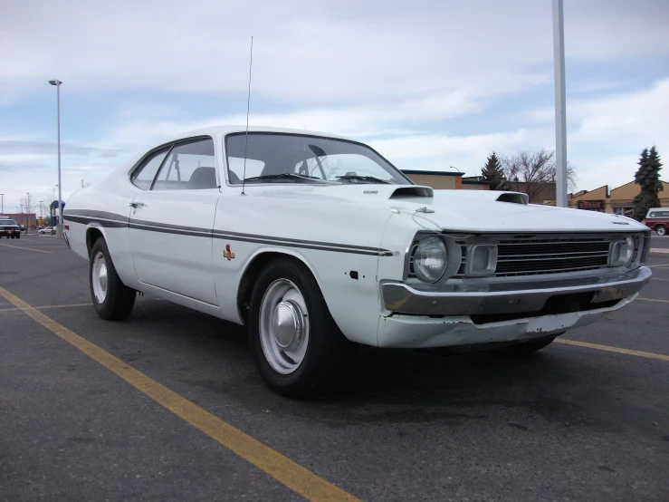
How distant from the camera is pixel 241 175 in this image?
13.0ft

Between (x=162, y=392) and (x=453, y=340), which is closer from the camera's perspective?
(x=453, y=340)

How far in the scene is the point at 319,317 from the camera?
297cm

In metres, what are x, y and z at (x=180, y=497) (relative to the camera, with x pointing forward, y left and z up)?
(2.17, 0.55, -0.88)

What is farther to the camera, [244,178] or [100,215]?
[100,215]

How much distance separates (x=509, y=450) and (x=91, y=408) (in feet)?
6.72

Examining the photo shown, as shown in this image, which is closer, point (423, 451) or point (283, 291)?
point (423, 451)

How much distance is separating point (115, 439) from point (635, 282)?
288 centimetres

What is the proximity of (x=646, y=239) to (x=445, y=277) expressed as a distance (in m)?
1.75

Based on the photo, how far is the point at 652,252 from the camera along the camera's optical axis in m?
18.5

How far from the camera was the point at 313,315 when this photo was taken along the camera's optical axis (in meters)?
2.99

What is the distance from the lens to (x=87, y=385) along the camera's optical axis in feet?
11.3

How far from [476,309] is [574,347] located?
227 centimetres

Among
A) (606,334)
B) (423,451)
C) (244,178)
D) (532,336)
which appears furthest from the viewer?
(606,334)

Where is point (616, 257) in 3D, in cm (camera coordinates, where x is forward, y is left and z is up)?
(350, -164, -4)

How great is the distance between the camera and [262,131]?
171 inches

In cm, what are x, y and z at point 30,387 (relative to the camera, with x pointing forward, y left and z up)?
(342, 173, -77)

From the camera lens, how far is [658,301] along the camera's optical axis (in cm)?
705

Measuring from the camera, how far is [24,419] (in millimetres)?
2904

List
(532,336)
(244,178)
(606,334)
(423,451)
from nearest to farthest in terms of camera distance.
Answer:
(423,451), (532,336), (244,178), (606,334)

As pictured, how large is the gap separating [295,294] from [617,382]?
6.70 feet

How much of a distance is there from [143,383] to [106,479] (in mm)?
1251

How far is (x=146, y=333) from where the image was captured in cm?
496
